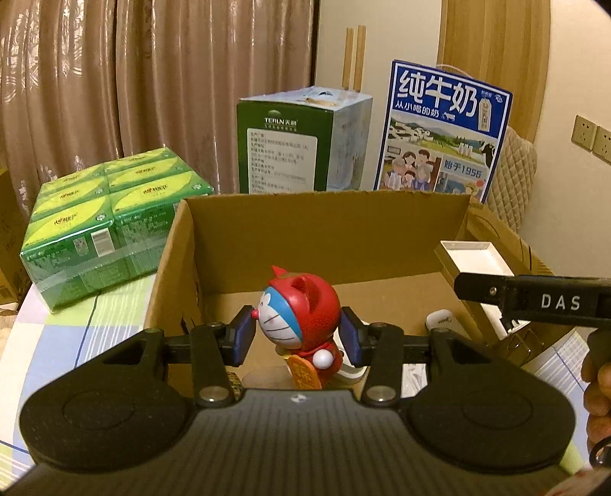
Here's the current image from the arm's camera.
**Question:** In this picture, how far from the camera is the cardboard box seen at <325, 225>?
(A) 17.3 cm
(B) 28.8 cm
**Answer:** (B) 28.8 cm

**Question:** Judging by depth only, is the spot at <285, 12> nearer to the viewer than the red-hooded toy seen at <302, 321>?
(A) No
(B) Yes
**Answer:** (A) No

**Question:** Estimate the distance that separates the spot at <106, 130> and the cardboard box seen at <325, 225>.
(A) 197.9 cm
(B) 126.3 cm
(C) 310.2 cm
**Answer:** (B) 126.3 cm

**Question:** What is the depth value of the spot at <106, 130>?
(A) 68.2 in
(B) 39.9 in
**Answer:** (B) 39.9 in

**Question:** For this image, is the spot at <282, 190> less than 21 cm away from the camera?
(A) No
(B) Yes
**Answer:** (A) No

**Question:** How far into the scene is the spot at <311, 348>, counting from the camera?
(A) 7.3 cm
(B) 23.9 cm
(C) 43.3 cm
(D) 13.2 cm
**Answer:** (D) 13.2 cm

